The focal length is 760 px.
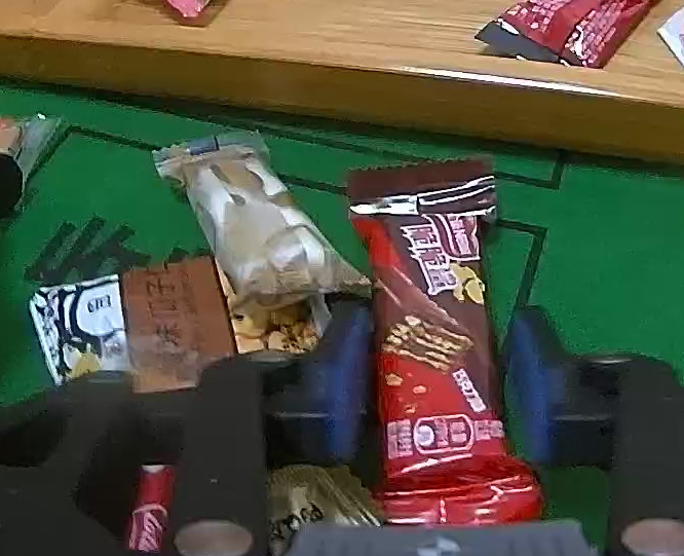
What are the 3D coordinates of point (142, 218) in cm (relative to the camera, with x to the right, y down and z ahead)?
(-5.7, -1.6, 21.5)

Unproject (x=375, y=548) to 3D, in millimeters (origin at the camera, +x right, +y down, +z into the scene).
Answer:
(2, 23, 62)

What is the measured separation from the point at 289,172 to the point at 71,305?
7.5cm

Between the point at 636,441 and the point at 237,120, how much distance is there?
180 mm

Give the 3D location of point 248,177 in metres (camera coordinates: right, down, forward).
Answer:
(-0.025, -0.026, 0.199)

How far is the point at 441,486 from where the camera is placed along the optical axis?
142 millimetres

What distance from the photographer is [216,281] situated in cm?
18.3

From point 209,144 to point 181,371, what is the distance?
0.08m

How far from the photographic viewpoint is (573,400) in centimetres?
10.0

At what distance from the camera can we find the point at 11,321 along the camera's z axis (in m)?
0.20

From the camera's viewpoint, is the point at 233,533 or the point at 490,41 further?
the point at 490,41

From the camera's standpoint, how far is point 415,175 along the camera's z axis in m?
0.19

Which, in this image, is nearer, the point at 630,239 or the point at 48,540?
the point at 48,540

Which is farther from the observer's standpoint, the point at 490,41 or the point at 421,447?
the point at 490,41

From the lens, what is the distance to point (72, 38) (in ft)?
0.75

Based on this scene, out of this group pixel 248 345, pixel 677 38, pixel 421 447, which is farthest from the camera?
pixel 677 38

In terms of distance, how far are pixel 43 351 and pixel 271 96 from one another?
0.324 feet

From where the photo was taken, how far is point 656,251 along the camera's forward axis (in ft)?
0.61

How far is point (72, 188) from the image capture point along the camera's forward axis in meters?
0.23

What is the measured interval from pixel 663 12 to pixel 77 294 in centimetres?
19.9

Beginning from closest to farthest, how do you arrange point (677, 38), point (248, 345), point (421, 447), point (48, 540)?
point (48, 540) < point (421, 447) < point (248, 345) < point (677, 38)

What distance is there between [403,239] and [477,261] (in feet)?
0.06

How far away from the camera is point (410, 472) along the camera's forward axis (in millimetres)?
140
